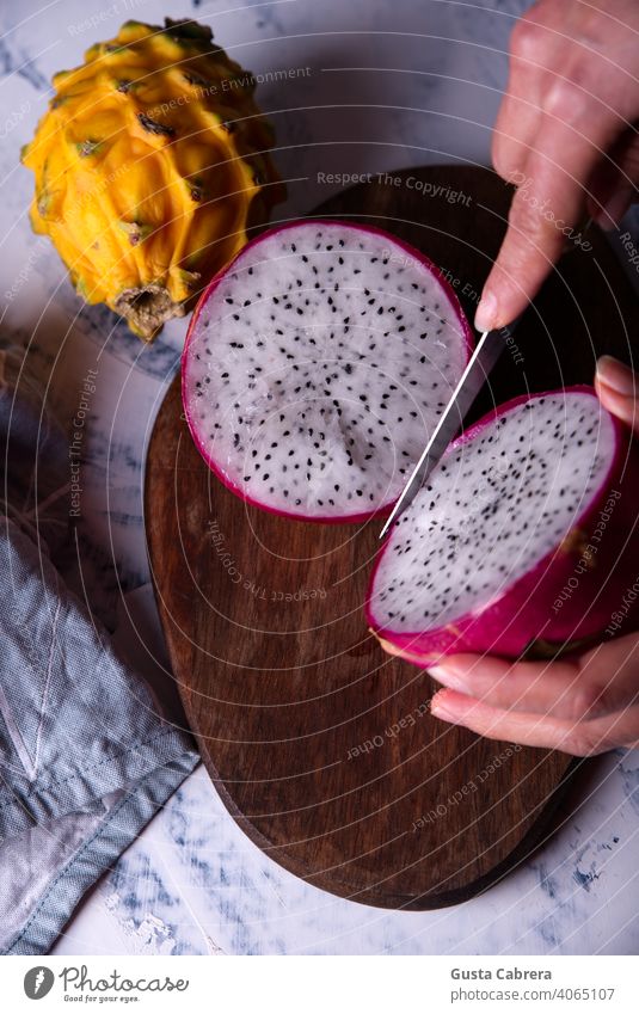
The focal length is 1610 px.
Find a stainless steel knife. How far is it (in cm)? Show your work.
Position in the image: (454, 413)
Edge pixels: (382, 538), (518, 318)
Size in the image = √((518 - 382)² + (538 - 318)²) = 259 px
True size ≈ 8.0 cm
Depth = focal length × true size / size in the image = 1610 × 8.0 / 259 = 49.7 cm
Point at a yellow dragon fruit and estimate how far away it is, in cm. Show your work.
Position in the image: (152, 170)
Edge pixels: (130, 327), (173, 22)
Size in the image = √((173 - 130)² + (327 - 22)²) = 308 px
True size ≈ 9.5 cm
Depth = focal length × true size / size in the image = 1610 × 9.5 / 308 = 49.7 cm
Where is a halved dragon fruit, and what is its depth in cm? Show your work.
Position in the image: (321, 368)
Edge pixels: (259, 504), (383, 234)
Size in the image = √((383 - 259)² + (504 - 234)²) = 297 px
True size ≈ 9.3 cm
Depth = focal length × true size / size in the image = 1610 × 9.3 / 297 = 50.4 cm
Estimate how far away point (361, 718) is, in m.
0.500
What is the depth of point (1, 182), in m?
0.552
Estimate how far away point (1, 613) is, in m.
0.496
